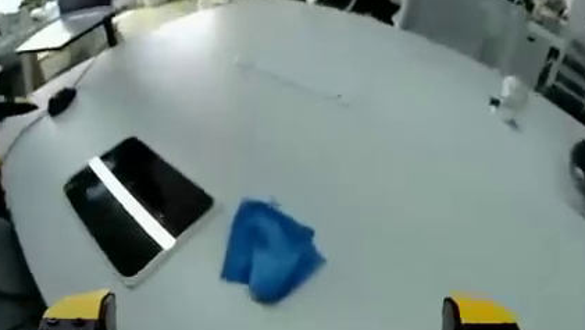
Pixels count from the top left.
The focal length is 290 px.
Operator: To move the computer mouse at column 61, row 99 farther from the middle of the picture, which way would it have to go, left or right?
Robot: Left
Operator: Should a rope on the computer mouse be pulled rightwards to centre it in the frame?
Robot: Yes
